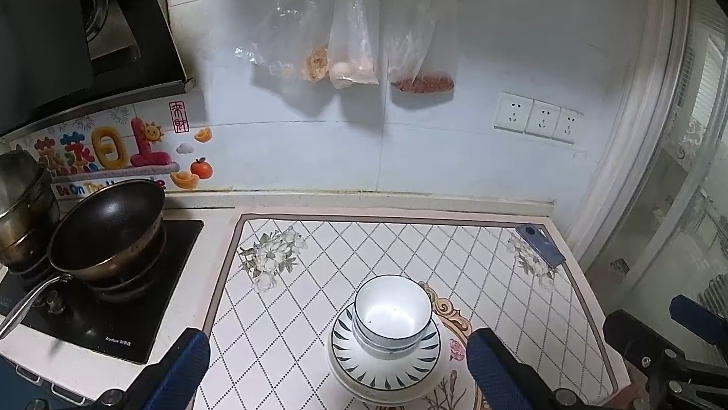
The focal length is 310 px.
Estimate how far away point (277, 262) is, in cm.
64.4
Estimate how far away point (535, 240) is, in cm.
69.6
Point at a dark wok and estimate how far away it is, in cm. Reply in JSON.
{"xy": [99, 242], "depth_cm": 59.9}
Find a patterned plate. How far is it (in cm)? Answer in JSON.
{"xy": [389, 382], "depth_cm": 43.5}
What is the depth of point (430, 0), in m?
0.413
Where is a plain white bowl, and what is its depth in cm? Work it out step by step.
Location: (392, 310)
Endpoints: (357, 291), (423, 330)
Span in pixels = √((423 - 357)² + (330 - 291)²) = 77 px
True span ≈ 11.2 cm
Distance from the camera = focal length · true span / span in pixels = 310 · 11.2 / 77 = 45.1 cm
